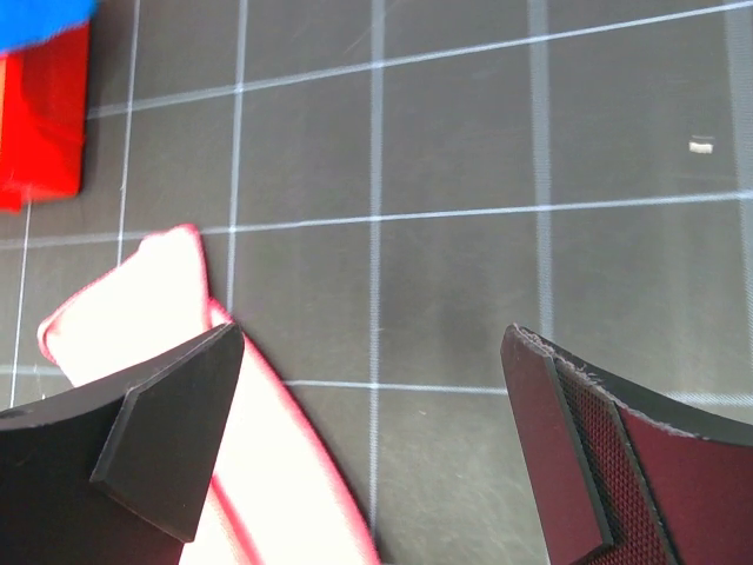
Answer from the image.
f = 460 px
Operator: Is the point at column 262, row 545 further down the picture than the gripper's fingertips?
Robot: Yes.
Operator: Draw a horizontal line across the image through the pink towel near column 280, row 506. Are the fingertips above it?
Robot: Yes.
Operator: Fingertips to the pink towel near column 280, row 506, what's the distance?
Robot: 8.3 in from the fingertips.
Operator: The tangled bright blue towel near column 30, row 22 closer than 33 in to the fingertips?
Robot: yes
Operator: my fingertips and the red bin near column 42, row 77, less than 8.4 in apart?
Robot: no
